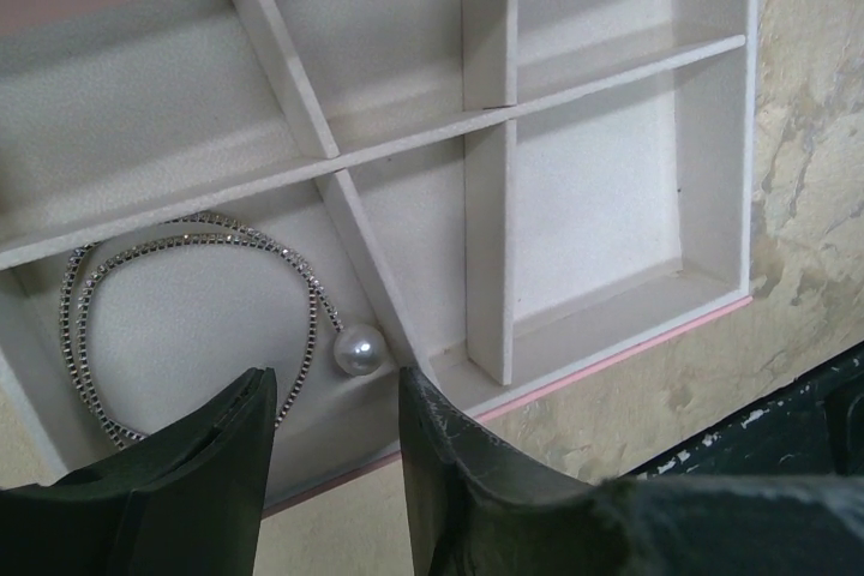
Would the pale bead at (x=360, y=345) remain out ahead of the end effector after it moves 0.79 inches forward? Nope.
